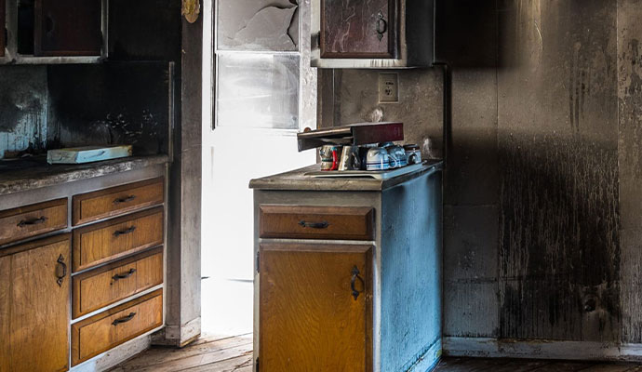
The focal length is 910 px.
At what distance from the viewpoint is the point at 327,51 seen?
383 cm

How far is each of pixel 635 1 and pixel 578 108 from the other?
53 centimetres

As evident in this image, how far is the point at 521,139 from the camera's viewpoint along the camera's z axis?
4.15 metres

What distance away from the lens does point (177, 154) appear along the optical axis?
4.32 m

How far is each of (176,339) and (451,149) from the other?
62.6 inches

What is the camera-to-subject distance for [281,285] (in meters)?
3.22

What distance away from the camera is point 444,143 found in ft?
13.8

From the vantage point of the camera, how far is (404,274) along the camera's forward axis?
3512 millimetres

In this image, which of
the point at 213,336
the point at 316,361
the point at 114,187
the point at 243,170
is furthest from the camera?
the point at 243,170

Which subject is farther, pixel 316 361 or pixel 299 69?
pixel 299 69

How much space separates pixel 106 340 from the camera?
382 cm

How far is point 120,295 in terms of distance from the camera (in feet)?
12.9

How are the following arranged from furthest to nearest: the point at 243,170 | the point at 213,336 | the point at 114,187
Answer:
1. the point at 243,170
2. the point at 213,336
3. the point at 114,187

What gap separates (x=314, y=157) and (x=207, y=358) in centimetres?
178

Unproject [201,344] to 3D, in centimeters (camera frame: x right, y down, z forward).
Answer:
(-58, 77, 441)

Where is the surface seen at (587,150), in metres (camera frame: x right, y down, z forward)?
(1.20, -0.16, 4.09)

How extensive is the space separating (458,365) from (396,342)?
76cm

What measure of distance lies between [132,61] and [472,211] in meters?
1.74

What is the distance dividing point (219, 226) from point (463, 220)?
206cm

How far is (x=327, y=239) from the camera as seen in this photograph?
3.21 metres

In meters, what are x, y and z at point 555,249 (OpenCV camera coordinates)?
(1.08, 0.29, 4.16)

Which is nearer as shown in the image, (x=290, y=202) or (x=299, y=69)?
(x=290, y=202)

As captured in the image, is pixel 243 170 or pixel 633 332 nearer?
pixel 633 332
